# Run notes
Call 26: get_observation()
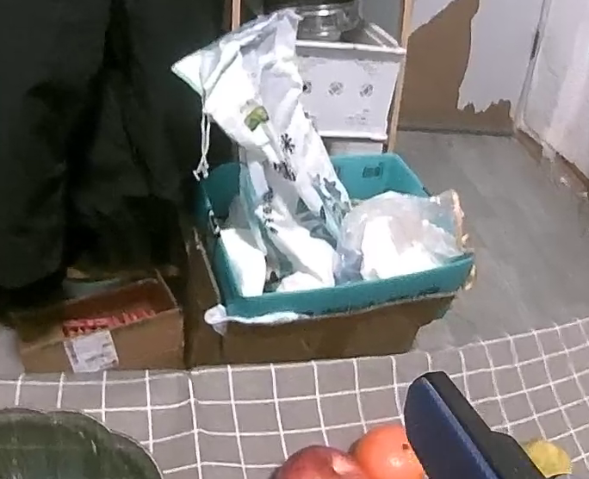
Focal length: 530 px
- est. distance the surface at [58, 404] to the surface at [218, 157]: 0.46 m
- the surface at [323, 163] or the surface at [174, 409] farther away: the surface at [323, 163]
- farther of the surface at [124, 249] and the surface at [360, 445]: the surface at [124, 249]
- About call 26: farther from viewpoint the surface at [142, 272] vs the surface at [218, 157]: the surface at [142, 272]
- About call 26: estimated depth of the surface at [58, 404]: 0.42 m
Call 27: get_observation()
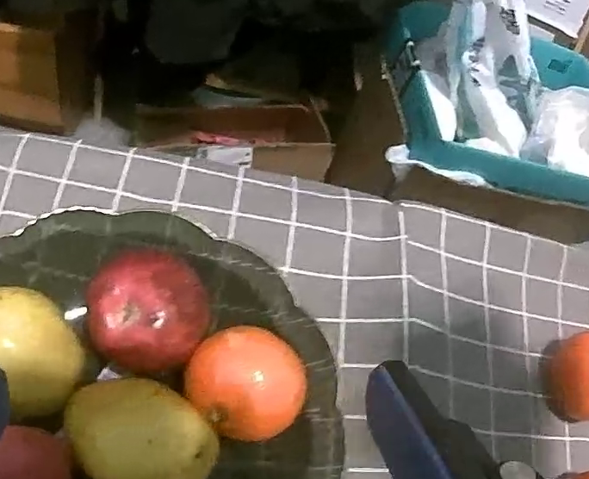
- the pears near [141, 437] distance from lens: 0.22 m
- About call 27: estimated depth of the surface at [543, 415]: 0.35 m
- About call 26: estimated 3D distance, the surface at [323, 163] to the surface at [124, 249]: 0.43 m
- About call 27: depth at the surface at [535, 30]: 0.74 m
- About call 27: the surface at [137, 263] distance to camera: 0.27 m
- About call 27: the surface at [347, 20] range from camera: 0.59 m
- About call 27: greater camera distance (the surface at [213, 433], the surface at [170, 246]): the surface at [170, 246]
